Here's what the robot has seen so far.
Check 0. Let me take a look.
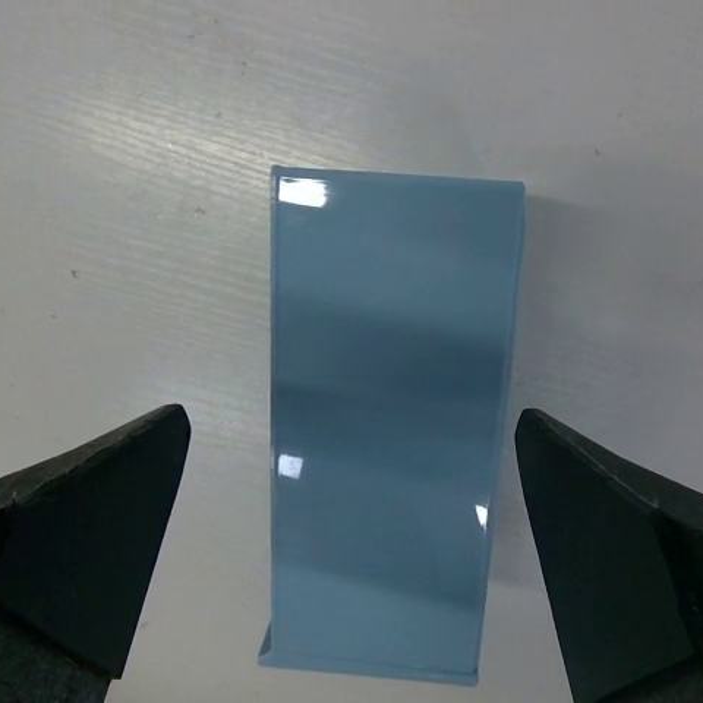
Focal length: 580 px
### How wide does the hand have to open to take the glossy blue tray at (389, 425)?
0.071 m

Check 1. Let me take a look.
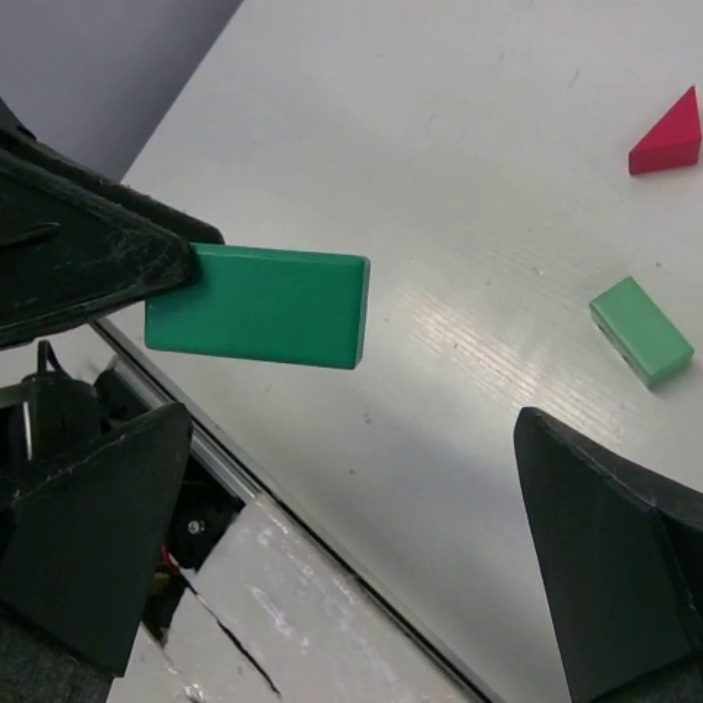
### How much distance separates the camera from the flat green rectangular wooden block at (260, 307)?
0.153 m

